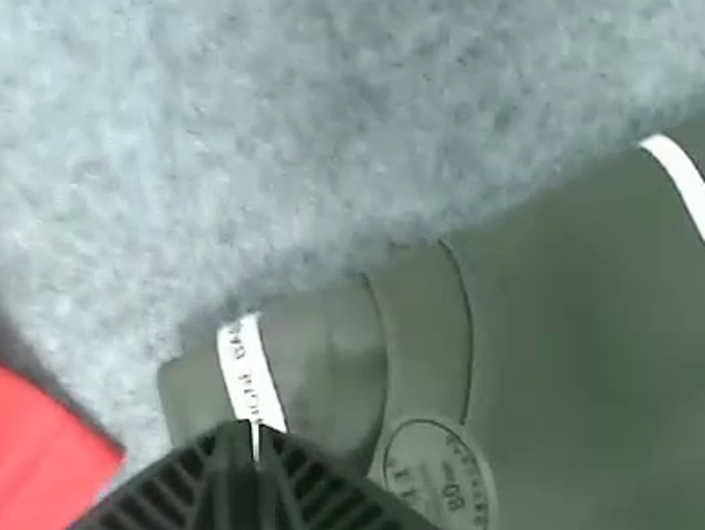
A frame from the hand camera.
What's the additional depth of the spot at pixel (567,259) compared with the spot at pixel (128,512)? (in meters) 0.093
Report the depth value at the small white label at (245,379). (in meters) 0.190
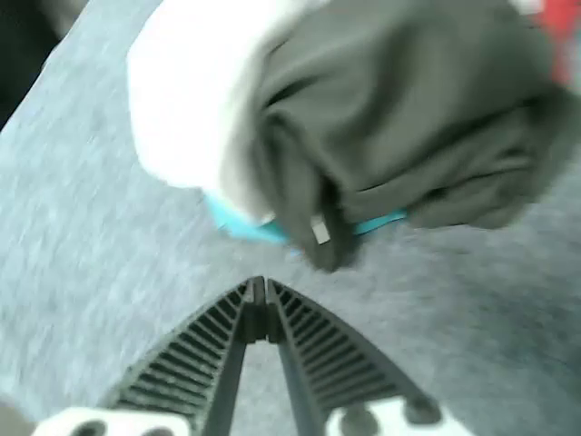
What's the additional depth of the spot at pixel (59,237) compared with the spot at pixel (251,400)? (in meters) 0.078
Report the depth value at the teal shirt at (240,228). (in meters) 0.283
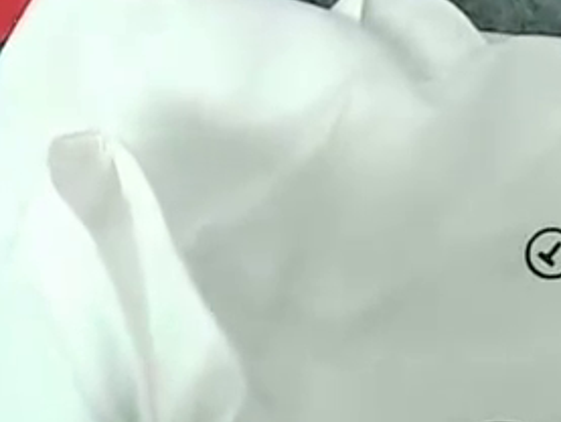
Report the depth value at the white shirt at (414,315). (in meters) 0.207
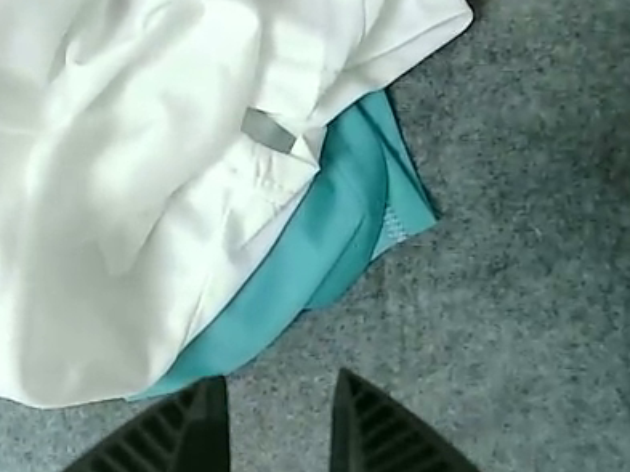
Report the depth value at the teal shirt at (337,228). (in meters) 0.255
